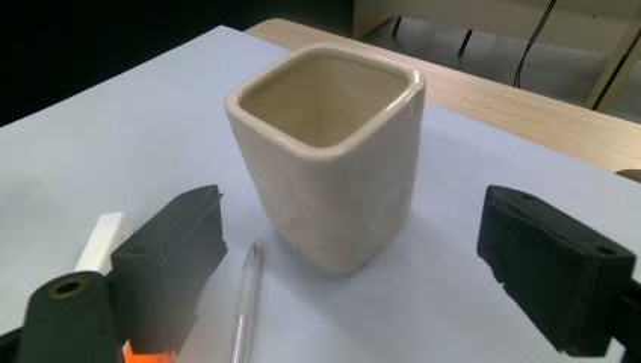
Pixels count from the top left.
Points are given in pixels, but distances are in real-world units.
Length of the straight line joining the point at (61, 148) and the point at (560, 94)? Roughly is fine. Use a full sentence.
Answer:
The 3D distance between the point at (61, 148) and the point at (560, 94) comes to 165 cm.
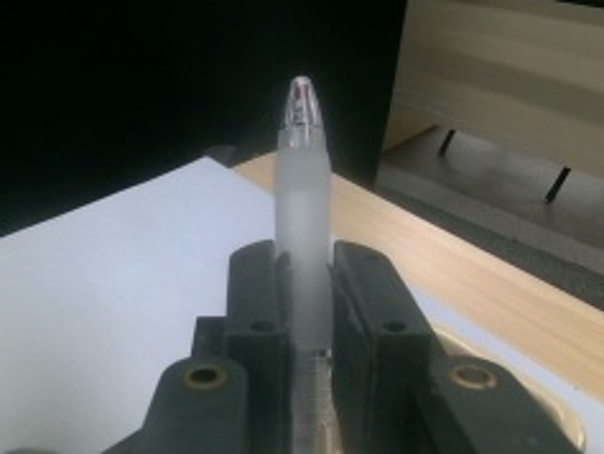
Length of the straight line joining the point at (128, 103) and the point at (358, 95)? Roughly is fine. Use a full sentence.
Answer:
The 3D distance between the point at (128, 103) and the point at (358, 95) comes to 58 cm.
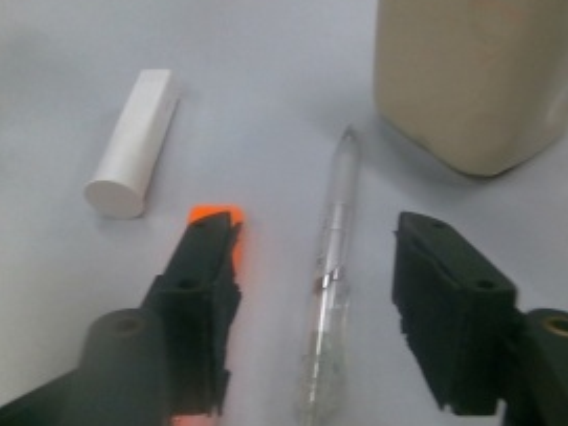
Length of the straight line joining the point at (128, 137) and the point at (185, 49)? Roughly is fine. Use a full sentence.
Answer:
The 3D distance between the point at (128, 137) and the point at (185, 49) comes to 11 cm.
